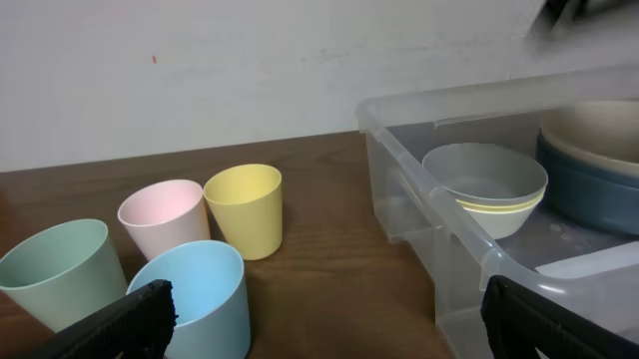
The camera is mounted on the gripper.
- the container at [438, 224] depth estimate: 19.9 cm
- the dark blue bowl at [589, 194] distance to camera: 30.9 cm
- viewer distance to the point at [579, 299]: 13.2 cm
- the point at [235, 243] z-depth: 32.6 cm
